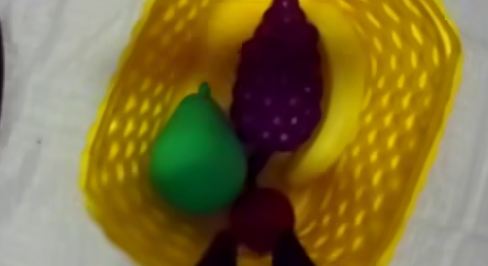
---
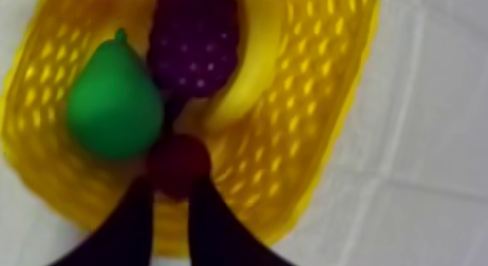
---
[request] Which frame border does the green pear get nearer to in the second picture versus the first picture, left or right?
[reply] Left
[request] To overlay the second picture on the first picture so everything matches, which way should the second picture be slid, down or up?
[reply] Down
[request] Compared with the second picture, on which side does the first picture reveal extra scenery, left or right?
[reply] Left
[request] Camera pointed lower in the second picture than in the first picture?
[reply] Yes
